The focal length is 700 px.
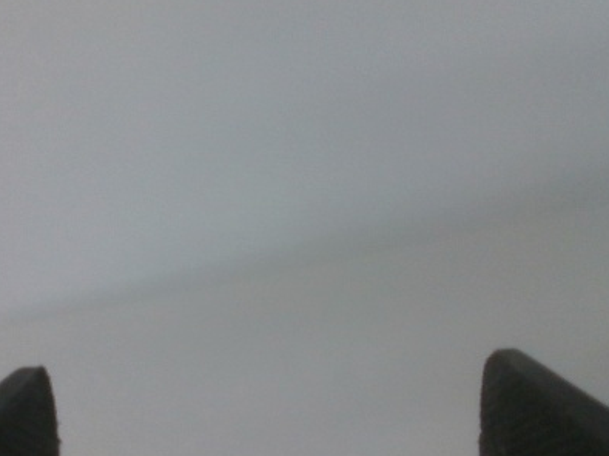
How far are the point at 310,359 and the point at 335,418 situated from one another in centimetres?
5.9

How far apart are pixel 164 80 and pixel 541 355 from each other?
364 mm

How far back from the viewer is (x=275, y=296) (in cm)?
63.2

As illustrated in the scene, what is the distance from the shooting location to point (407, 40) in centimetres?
57.8

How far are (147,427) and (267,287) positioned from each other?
0.170 metres

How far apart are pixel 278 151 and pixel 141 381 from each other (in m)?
0.227

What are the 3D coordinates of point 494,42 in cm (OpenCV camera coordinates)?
(15.8, -15.5, 60.1)

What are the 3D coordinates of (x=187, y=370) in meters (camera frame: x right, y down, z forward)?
(-0.098, 0.119, 0.577)

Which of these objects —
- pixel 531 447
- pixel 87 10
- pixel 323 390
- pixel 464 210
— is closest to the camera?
pixel 531 447

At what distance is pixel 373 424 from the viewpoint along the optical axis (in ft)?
1.719

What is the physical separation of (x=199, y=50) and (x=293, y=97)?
9.0 cm

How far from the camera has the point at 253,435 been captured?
0.525 metres

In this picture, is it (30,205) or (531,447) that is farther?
(30,205)

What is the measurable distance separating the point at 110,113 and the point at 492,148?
352mm

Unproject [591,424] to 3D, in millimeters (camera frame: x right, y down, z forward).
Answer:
(36, 25, 92)

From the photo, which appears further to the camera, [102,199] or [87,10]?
[102,199]

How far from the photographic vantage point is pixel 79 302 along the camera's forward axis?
0.649m

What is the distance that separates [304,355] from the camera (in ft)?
1.895

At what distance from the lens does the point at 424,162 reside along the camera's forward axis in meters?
0.659

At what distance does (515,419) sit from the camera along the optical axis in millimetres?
108

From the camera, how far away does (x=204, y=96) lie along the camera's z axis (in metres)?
0.556

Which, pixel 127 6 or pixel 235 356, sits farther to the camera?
pixel 235 356

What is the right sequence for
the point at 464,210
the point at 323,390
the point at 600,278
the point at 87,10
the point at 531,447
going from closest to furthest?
the point at 531,447 → the point at 87,10 → the point at 323,390 → the point at 600,278 → the point at 464,210
